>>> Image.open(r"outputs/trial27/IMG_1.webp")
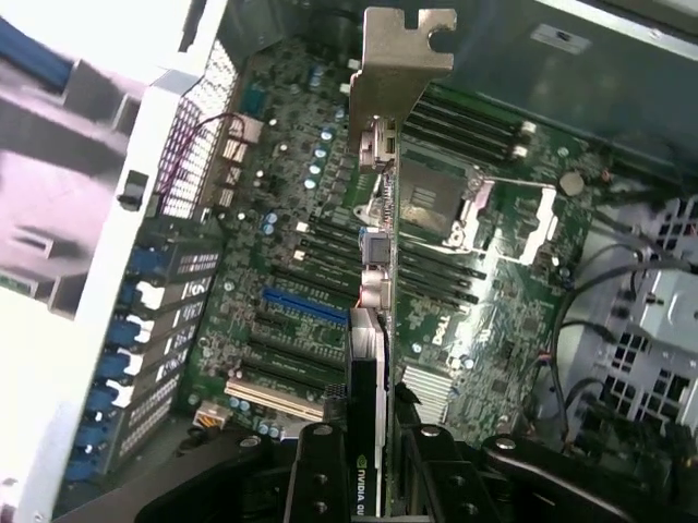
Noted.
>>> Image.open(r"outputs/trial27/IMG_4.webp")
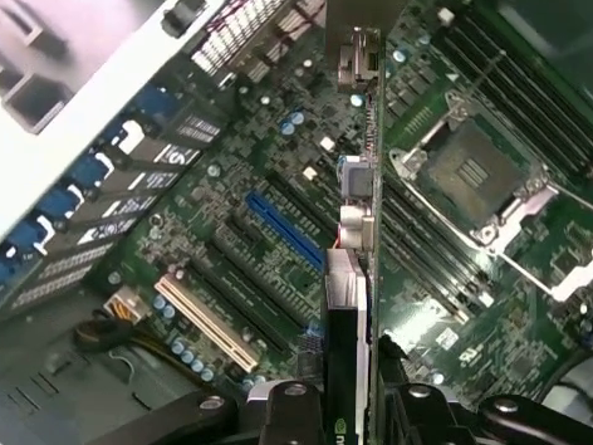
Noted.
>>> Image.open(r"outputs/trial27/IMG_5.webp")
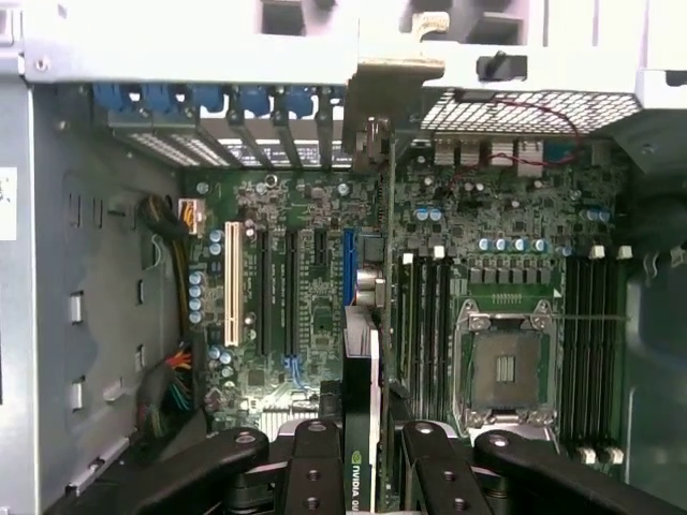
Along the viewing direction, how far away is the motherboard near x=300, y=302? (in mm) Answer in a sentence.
Judging by eye, the motherboard near x=300, y=302 is 305 mm from the camera.
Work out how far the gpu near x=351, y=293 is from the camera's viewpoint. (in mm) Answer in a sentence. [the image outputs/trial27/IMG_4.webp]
The gpu near x=351, y=293 appears at a camera distance of 136 mm.
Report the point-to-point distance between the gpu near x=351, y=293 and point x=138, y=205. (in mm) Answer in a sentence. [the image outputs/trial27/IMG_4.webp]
The estimated distance from point x=138, y=205 to the gpu near x=351, y=293 is 213 mm.
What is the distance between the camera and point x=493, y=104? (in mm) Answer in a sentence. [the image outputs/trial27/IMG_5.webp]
From where the picture was taken, point x=493, y=104 is about 213 mm away.
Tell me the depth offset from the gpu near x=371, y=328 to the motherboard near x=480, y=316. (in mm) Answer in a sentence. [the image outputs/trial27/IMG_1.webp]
Taking the gpu near x=371, y=328 as the reference, the motherboard near x=480, y=316 is farther away by 223 mm.
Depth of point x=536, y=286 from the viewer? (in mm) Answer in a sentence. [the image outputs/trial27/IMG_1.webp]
Point x=536, y=286 has a depth from the camera of 362 mm.
